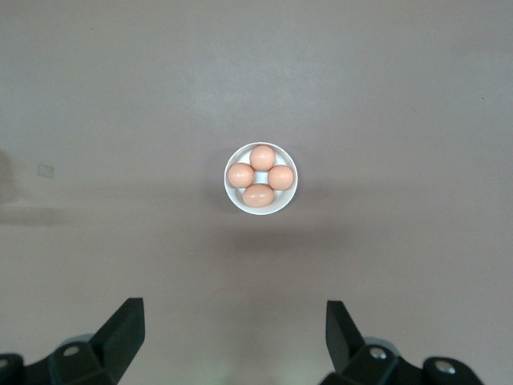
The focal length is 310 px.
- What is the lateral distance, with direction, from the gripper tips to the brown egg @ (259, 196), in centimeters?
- 1.5 cm right
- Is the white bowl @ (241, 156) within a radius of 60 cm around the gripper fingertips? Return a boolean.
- True
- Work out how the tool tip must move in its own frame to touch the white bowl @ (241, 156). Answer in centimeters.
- 1.4 cm left, 8.0 cm up, 37.9 cm forward
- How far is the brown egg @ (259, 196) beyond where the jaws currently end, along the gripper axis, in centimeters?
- 35.3 cm
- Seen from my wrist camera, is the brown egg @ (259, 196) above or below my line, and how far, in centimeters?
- 1.5 cm up
